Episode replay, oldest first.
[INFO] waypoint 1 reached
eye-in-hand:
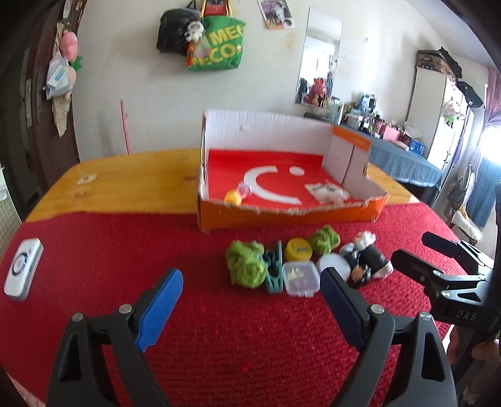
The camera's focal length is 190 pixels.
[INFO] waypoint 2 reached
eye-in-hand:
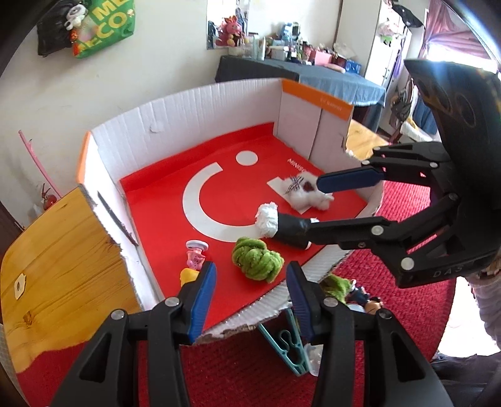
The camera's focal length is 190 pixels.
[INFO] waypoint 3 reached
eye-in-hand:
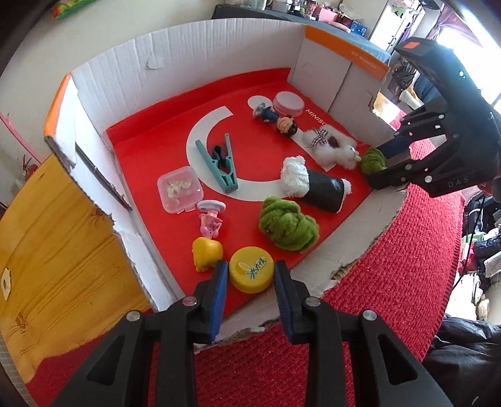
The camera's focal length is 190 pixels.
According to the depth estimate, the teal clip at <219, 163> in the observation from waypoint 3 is 16 centimeters from the camera.
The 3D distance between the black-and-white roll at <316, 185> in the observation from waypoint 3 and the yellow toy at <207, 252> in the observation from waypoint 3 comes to 10 centimeters.
